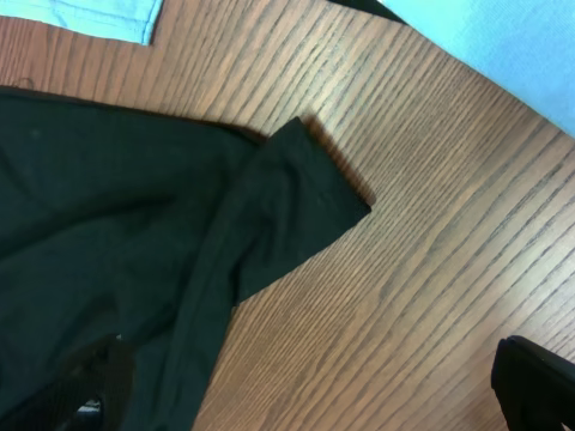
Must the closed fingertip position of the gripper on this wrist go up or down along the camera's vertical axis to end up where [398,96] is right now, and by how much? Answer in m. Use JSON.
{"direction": "up", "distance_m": 0.102}

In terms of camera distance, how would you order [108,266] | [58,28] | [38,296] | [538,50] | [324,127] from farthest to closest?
[38,296] > [108,266] > [58,28] > [324,127] > [538,50]

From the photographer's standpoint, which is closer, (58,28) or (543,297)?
(543,297)

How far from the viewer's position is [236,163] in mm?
256

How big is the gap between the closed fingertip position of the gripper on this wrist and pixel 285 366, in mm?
222

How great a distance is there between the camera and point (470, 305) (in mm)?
242

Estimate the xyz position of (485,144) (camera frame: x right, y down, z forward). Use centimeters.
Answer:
(11.1, -4.0, 20.9)

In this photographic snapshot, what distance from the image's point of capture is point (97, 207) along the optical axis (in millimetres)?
302

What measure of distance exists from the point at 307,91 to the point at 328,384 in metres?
0.214

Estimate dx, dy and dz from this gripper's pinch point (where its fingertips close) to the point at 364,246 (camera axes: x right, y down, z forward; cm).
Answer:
(4.4, -1.5, 15.5)

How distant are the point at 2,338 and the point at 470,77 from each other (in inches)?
17.75

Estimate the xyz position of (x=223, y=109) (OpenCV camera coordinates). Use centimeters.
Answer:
(-4.0, -6.7, 24.8)

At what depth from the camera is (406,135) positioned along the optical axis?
0.220m

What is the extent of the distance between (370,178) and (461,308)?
0.339 feet

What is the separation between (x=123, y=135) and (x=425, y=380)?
27.2 centimetres

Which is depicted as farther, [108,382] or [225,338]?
[225,338]

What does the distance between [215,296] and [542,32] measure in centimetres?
25.6

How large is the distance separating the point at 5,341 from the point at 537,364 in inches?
17.77

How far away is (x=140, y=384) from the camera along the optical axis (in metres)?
0.347

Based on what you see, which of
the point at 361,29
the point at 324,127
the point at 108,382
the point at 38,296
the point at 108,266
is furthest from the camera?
the point at 38,296

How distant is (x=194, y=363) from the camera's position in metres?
0.318

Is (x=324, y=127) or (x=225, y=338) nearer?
(x=324, y=127)

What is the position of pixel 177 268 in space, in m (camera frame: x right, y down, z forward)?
(-0.081, 0.040, 0.295)

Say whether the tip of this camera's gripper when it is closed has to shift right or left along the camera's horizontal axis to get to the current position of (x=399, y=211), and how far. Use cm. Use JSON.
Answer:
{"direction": "right", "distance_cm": 6.3}

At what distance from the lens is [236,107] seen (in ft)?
0.803

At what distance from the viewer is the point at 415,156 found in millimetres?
222

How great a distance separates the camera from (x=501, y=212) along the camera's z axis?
218 millimetres
